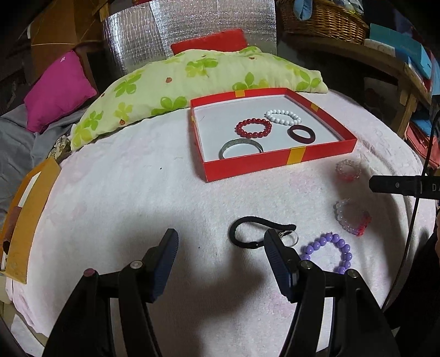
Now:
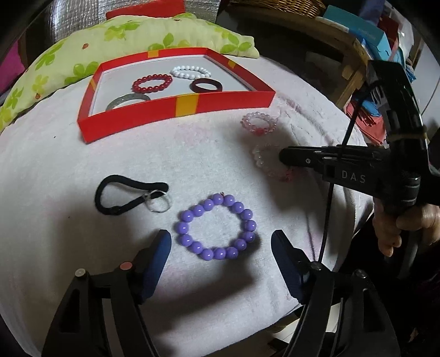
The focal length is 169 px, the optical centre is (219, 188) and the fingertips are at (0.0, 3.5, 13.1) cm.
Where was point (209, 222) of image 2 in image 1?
[322, 254]
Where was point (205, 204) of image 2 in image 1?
[321, 241]
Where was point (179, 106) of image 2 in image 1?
[290, 156]
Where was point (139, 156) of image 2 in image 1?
[264, 200]
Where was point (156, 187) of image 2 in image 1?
[288, 228]
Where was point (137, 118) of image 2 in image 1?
[256, 165]
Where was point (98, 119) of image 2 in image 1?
[222, 163]
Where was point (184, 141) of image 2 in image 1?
[298, 188]
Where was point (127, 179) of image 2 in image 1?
[265, 220]
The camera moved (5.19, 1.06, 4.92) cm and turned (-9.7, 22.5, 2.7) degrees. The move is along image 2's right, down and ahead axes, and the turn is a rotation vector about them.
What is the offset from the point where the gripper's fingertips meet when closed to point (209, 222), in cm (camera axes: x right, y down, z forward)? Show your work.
Match in image 1: (322, 254)
Lens distortion: too large to triangulate
Depth by eye ~ 13.1 cm
Right of the camera = (x - centre x) * depth / focal length = (209 - 219) * 13.1 / 169 = -0.8 cm
Down from the camera = (y - centre y) * depth / focal length = (222 - 188) * 13.1 / 169 = 2.6 cm
From the fingertips = (right, down, depth) - fingertips = (-0.8, 2.6, 13.1) - (0.0, 3.5, 13.1) = (-0.8, -0.9, 0.0) cm
Would closing now pinch that exact spot? yes
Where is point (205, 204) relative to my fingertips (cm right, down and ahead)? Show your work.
Match in image 1: (321, 241)
Lens distortion: too large to triangulate
Depth by eye ~ 13.1 cm
Right of the camera = (x - centre x) * depth / focal length = (205 - 219) * 13.1 / 169 = -1.1 cm
Down from the camera = (y - centre y) * depth / focal length = (204 - 188) * 13.1 / 169 = 1.2 cm
From the fingertips = (right, down, depth) - fingertips = (-1.1, 1.2, 13.1) - (0.0, 3.5, 13.1) = (-1.1, -2.3, 0.0) cm
Would closing now pinch that exact spot? no
